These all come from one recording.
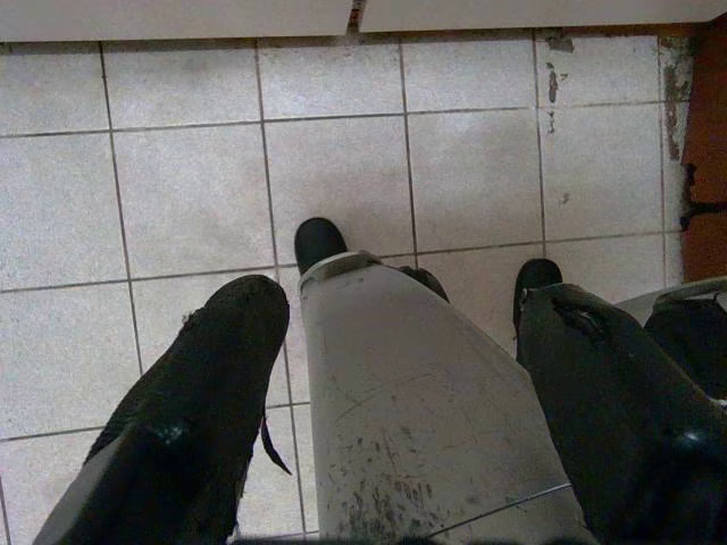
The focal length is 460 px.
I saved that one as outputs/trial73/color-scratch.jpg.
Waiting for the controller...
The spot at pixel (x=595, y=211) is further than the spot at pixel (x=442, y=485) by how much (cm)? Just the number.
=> 56.9
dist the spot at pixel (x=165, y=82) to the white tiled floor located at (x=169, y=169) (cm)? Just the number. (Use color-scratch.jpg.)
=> 10.9
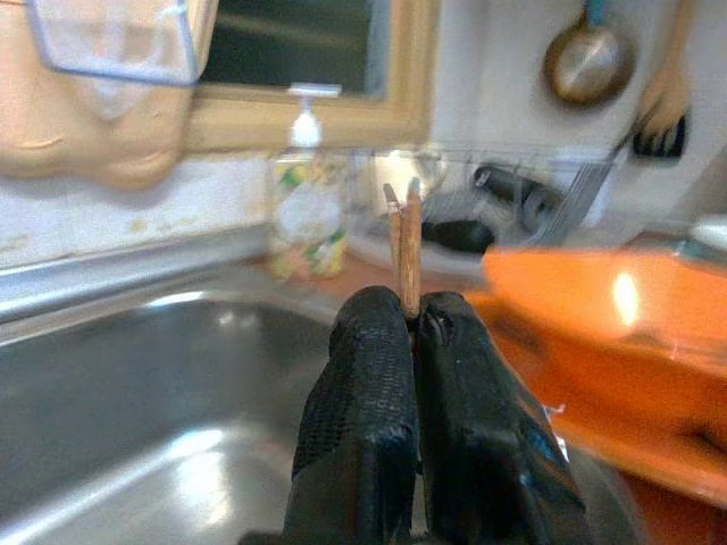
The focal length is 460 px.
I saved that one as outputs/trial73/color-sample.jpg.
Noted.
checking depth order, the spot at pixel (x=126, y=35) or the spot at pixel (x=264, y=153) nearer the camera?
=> spot at pixel (x=126, y=35)
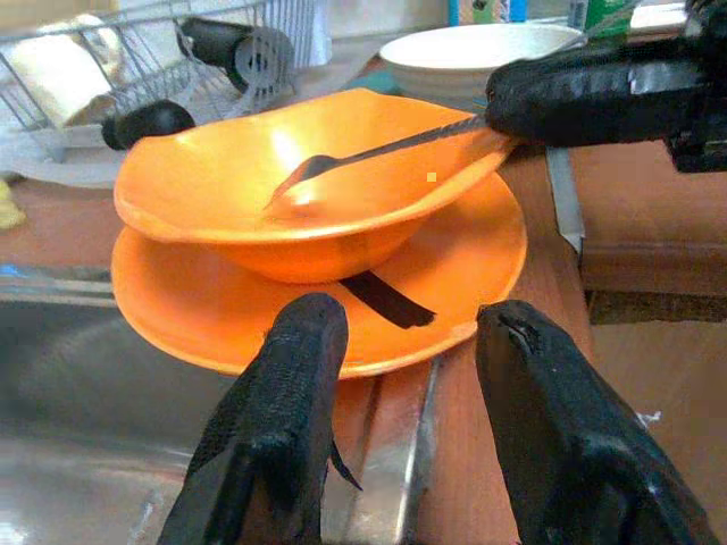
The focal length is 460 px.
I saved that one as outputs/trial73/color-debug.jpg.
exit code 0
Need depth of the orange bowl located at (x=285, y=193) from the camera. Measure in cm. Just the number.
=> 27.2
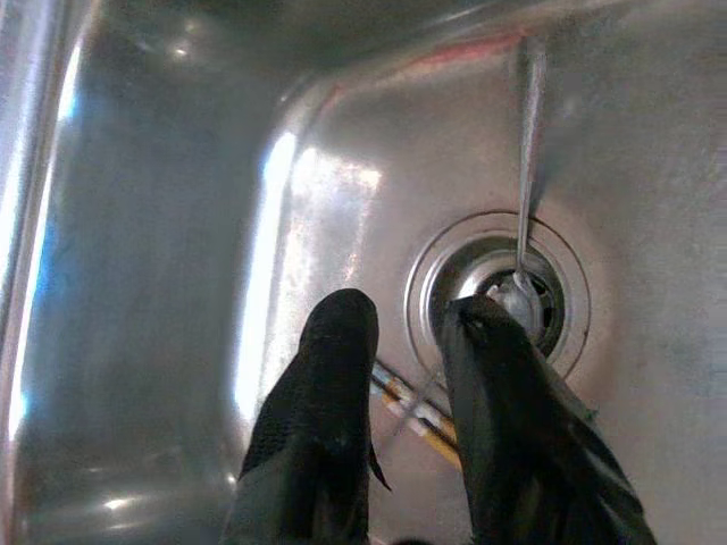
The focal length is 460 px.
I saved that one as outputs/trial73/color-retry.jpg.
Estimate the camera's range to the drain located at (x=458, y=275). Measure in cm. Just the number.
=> 26.7
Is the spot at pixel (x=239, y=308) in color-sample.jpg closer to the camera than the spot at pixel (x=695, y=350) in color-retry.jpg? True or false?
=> false
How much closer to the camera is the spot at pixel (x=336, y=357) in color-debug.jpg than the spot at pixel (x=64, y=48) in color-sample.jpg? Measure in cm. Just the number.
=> 23.9
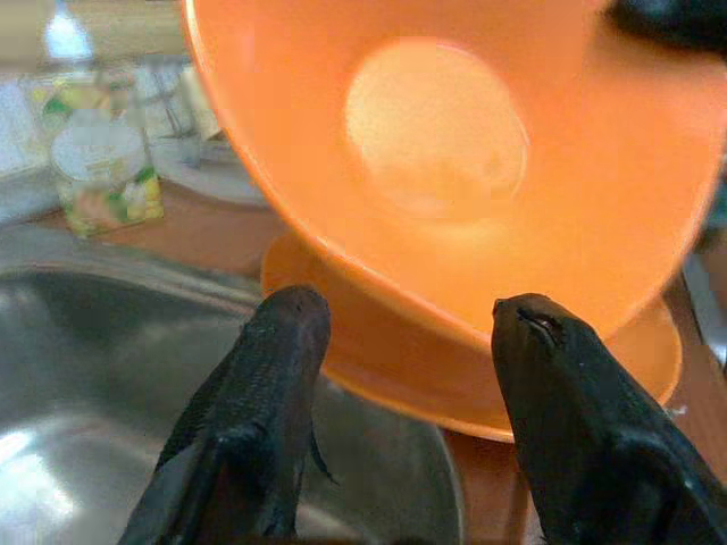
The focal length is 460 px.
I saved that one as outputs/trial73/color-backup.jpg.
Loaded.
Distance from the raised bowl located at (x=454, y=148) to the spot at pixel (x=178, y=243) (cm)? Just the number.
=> 24.8
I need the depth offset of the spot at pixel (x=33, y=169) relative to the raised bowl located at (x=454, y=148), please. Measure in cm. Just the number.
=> 21.4
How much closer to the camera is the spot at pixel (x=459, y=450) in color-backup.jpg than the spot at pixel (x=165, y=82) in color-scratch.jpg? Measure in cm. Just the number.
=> 39.2
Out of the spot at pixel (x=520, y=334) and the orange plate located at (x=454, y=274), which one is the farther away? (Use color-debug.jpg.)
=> orange plate located at (x=454, y=274)
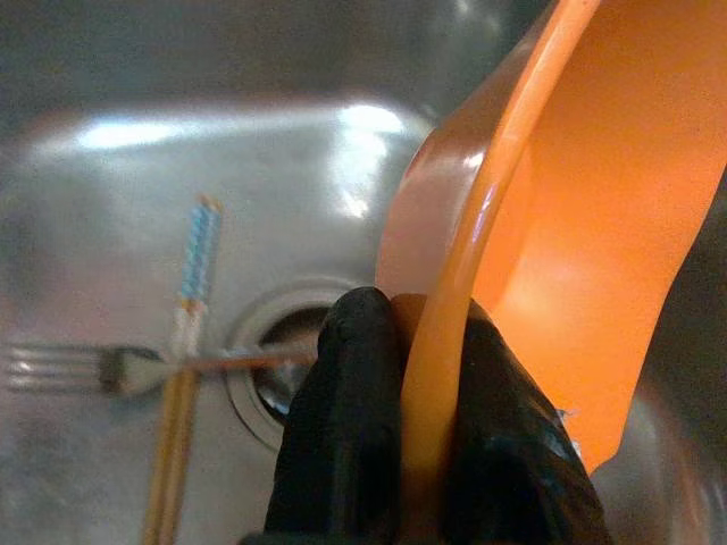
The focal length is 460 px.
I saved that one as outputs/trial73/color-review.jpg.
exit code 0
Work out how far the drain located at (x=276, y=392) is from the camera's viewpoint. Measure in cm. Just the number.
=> 23.9
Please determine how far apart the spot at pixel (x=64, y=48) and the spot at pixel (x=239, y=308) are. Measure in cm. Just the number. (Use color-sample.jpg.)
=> 23.1
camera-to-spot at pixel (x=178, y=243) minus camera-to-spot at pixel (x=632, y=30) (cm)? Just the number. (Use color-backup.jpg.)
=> 16.2
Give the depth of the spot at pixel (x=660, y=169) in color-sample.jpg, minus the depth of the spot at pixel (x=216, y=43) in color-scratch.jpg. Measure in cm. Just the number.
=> 15.9
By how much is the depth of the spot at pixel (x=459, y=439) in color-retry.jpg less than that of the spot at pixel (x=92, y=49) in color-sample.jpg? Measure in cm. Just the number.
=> 25.9
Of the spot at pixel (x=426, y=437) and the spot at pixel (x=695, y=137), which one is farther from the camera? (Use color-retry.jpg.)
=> spot at pixel (x=426, y=437)
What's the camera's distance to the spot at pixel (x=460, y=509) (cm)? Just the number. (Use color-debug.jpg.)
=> 14.6
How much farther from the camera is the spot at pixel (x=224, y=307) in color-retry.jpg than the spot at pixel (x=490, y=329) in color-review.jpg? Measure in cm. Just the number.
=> 25.2
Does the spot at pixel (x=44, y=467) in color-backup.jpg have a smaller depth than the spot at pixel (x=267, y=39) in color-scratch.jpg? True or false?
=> true
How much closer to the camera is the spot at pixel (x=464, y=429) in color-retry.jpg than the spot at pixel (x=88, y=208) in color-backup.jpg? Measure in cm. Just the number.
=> 28.2
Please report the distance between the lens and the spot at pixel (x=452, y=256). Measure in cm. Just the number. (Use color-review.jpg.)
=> 6.1
